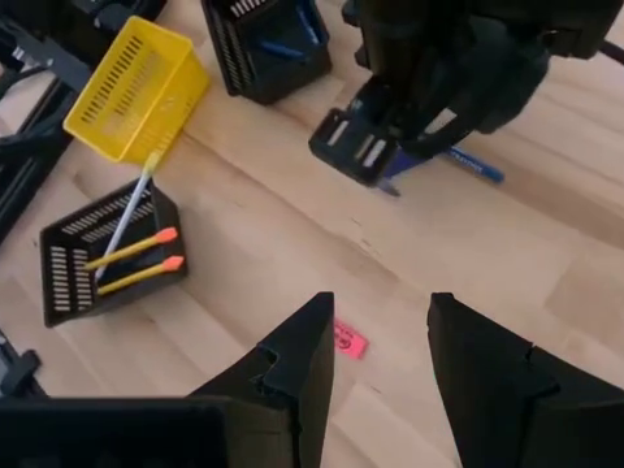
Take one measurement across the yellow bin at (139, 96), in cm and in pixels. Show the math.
True size ≈ 12.3 cm
Edges: (97, 67), (184, 121)
Apparent size = sqrt((184 - 97)^2 + (121 - 67)^2) = 102 px
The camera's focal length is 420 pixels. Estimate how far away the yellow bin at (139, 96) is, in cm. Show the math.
Depth = focal length * true size / apparent size = 420 * 12.3 / 102 = 50.6 cm
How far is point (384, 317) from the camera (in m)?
0.367
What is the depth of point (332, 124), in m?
0.277
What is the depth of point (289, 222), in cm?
42.0
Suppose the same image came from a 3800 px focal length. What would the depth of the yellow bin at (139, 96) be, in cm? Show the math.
Depth = focal length * true size / apparent size = 3800 * 12.3 / 102 = 458.2 cm
